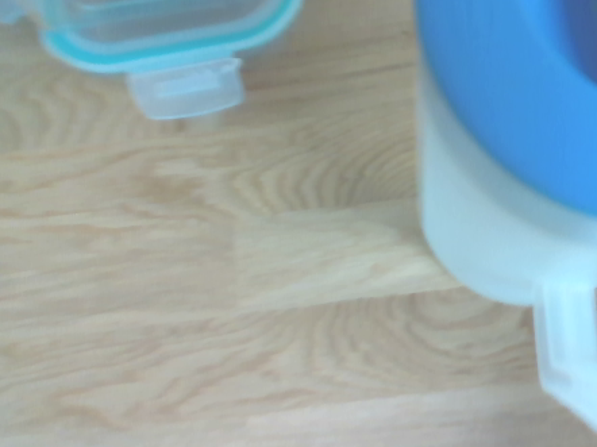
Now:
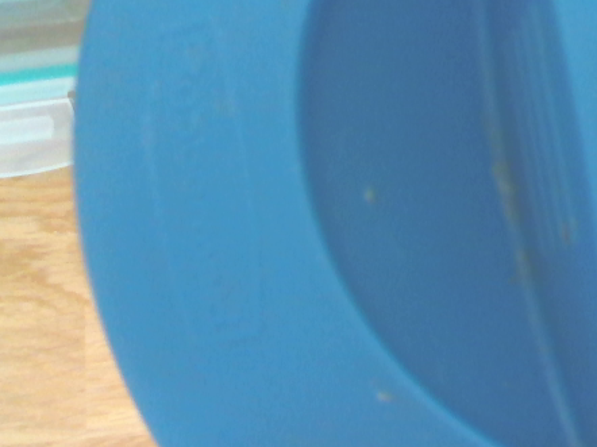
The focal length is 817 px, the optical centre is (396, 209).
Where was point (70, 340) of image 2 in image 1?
[224, 245]
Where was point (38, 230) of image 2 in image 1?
[195, 167]
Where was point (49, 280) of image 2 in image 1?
[206, 202]
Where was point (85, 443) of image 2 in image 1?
[239, 318]
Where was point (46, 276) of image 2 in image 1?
[204, 199]
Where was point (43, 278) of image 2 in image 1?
[202, 201]
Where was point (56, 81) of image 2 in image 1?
[222, 46]
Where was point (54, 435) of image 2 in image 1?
[216, 313]
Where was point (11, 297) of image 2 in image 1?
[179, 216]
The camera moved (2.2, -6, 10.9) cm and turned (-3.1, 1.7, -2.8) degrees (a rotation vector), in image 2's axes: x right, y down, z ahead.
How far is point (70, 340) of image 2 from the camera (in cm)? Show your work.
In image 1: (224, 245)
Lens distortion: small
With the camera's turn undone = (224, 245) rotated by (3.1, -1.7, 2.8) degrees = (198, 192)
Parallax in y = 192 - 340 = -148 px
Pixels from centre = 192 - 209 = -17 px
Depth = (focal length * move down - pixels from centre * move ahead) / parallax = (817 * (-6) - (-17) * 10.9) / (-148) = (-4902 - (-185.3)) / (-148) = -4716.7 / (-148) = 31.9 cm
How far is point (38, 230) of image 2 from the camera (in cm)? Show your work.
In image 1: (195, 167)
Lens distortion: small
With the camera's turn undone = (195, 167) rotated by (3.1, -1.7, 2.8) degrees = (172, 112)
Parallax in x = 172 - 38 = 134 px
Pixels from centre = 172 - 396 = -224 px
Depth = (focal length * move right - pixels from centre * move ahead) / parallax = (817 * 2.2 - (-224) * 10.9) / 134 = (1797.4 - (-2441.6)) / 134 = 4239 / 134 = 31.6 cm
